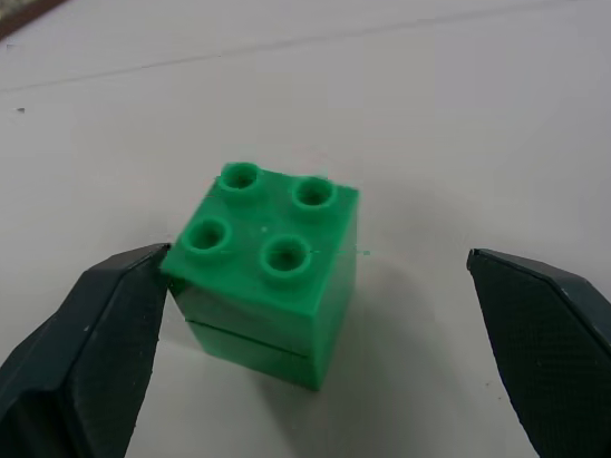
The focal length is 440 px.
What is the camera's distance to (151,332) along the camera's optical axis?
0.282 feet

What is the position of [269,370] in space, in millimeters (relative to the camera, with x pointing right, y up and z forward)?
(-9, -35, 107)

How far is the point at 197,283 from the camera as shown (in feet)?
0.27

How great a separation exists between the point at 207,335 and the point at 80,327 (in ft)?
0.14

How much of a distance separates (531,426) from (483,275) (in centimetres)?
3.3

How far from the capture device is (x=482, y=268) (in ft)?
0.32

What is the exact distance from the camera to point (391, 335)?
0.368 ft

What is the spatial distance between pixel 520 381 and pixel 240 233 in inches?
2.32

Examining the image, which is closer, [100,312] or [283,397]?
[100,312]

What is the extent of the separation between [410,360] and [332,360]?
0.063ft

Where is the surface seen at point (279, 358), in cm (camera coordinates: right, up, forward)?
(-0.6, -2.9, 9.7)

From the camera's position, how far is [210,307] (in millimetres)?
88

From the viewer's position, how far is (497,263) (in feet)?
0.30

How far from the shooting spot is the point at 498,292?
89 mm

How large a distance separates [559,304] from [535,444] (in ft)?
0.08

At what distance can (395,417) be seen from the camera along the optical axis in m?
0.10

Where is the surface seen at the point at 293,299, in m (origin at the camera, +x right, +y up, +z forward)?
(-0.002, -0.013, 0.078)

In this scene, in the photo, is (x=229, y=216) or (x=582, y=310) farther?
(x=229, y=216)

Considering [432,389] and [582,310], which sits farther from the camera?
[432,389]

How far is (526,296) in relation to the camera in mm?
78

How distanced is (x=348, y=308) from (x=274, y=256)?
1.70 inches
